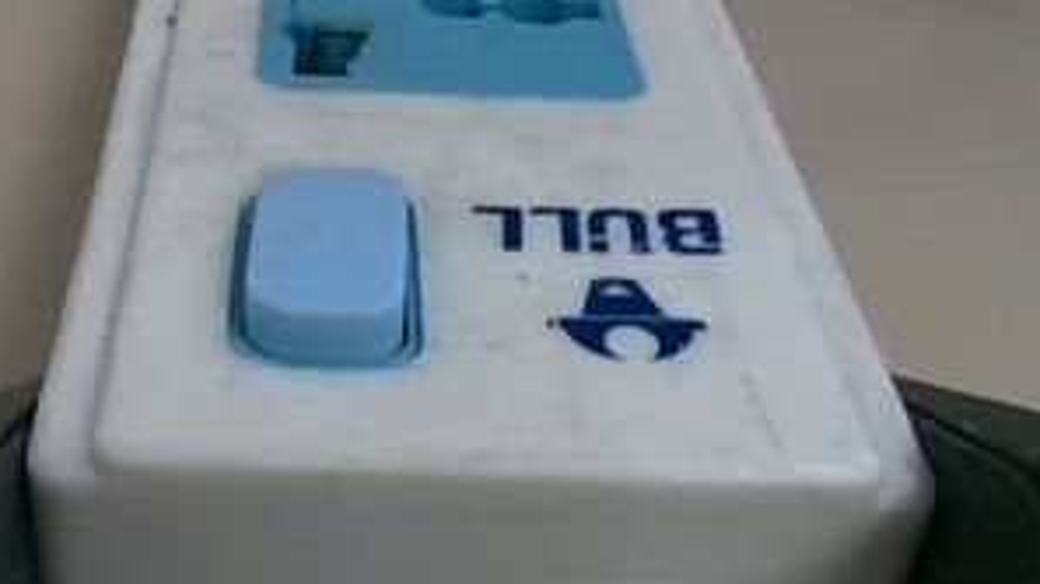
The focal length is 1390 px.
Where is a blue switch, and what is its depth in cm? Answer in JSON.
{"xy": [330, 271], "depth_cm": 9.2}
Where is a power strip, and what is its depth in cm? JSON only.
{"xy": [470, 386], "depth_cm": 8.9}
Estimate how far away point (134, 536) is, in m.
0.086
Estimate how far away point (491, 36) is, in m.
0.123
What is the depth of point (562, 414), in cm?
8.7
